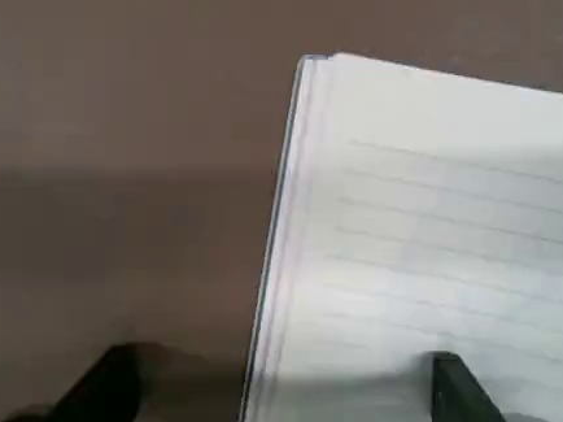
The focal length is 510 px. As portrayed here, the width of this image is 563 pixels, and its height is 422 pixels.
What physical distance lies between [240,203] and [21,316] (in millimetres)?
73

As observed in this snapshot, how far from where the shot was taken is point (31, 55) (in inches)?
5.67

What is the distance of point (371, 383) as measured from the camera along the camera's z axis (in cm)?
14.0

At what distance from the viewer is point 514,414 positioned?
13.7 centimetres

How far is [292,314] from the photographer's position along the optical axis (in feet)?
0.462

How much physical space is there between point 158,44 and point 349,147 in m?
0.060

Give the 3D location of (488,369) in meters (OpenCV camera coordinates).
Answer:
(0.057, 0.044, 0.136)

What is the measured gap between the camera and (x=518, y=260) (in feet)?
0.433

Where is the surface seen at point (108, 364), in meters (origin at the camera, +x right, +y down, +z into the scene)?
(-0.043, 0.038, 0.130)

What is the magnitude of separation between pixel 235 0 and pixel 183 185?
0.053 meters

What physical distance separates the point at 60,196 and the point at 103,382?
0.055m

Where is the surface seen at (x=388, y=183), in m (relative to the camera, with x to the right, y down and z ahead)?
(0.029, -0.007, 0.134)

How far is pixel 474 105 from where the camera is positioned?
0.424 feet

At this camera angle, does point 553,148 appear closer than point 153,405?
Yes

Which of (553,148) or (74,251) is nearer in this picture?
(553,148)

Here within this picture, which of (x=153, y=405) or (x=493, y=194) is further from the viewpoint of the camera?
(x=153, y=405)

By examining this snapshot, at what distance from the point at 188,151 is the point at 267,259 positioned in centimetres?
3.7

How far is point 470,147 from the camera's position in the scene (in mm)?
130

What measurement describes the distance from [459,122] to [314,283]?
2.30 inches

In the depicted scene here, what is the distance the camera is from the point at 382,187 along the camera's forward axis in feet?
0.440

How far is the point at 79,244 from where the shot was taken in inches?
5.85
